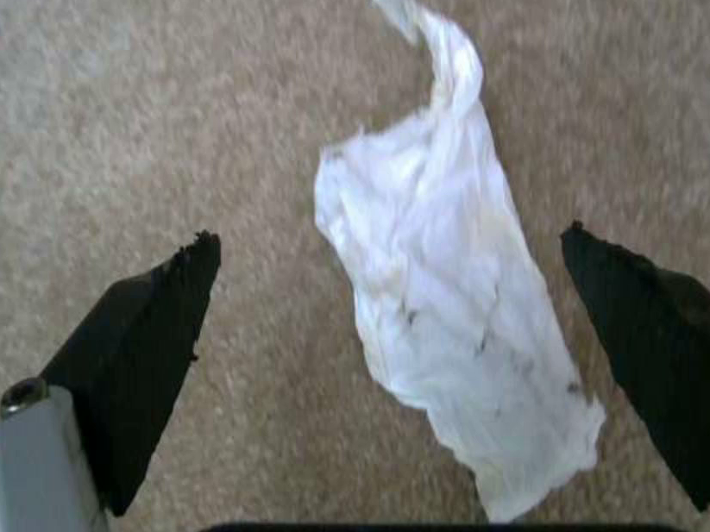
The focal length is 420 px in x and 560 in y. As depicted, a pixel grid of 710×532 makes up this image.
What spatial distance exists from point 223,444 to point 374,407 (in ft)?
0.172

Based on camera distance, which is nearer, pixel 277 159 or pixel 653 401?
pixel 653 401

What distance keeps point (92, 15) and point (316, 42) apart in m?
0.113

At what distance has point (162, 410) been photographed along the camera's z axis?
0.301 feet

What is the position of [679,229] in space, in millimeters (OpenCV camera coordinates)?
(108, -9, 137)

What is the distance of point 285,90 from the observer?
17.4 centimetres

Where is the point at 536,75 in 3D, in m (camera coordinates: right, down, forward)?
(0.069, -0.055, 0.158)

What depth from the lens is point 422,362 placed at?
11.8 centimetres

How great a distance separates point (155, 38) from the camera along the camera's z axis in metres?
0.191

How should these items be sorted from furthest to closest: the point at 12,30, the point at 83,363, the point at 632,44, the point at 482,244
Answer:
the point at 12,30
the point at 632,44
the point at 482,244
the point at 83,363

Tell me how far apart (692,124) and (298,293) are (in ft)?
0.478

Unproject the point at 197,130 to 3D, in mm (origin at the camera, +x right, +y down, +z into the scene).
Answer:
(-66, -42, 176)

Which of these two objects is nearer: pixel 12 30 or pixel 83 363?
pixel 83 363

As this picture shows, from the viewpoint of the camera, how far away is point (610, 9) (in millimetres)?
159

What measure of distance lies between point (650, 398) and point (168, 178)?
169mm

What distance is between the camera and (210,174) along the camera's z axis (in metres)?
0.170

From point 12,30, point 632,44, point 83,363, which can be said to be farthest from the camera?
point 12,30

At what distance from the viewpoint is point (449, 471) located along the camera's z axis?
131 mm

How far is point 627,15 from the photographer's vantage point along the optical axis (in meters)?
0.158

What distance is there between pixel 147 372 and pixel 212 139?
105 millimetres

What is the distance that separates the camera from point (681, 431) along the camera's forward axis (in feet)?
0.262

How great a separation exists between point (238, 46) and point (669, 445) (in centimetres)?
18.0
